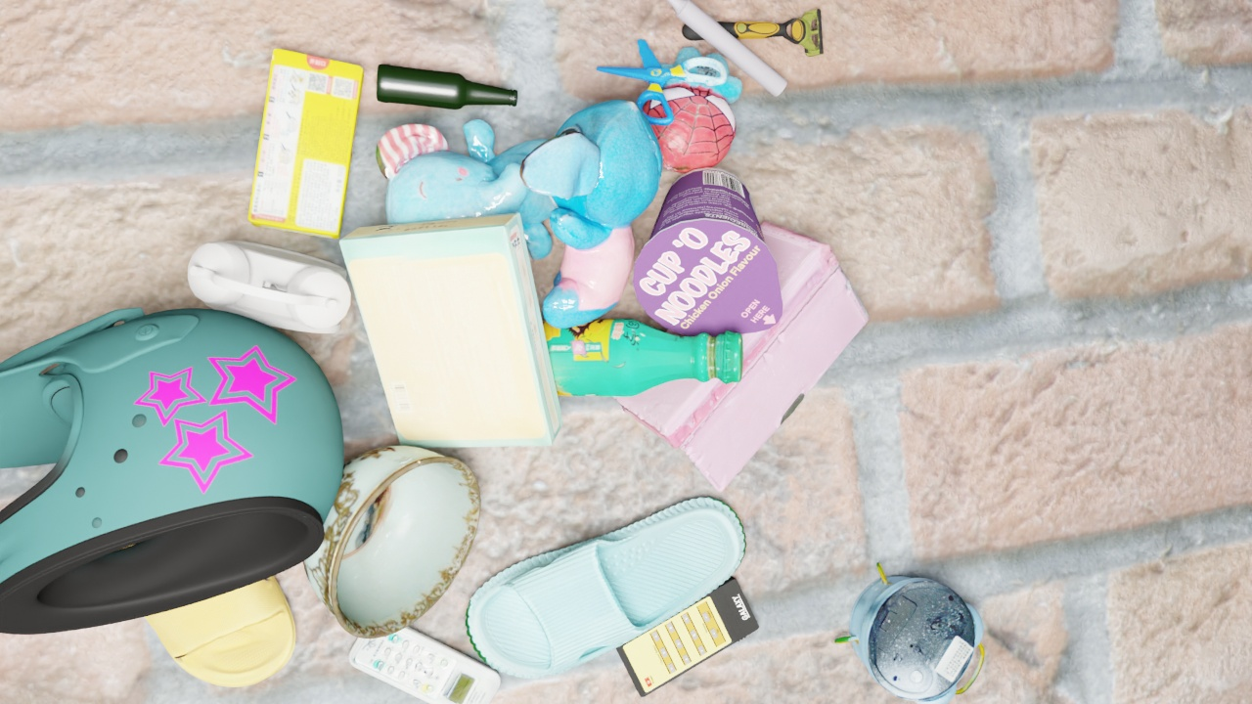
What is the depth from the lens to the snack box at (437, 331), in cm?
73.8
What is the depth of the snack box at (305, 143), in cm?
77.9
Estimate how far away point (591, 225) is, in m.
0.696
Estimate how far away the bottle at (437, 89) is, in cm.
80.2
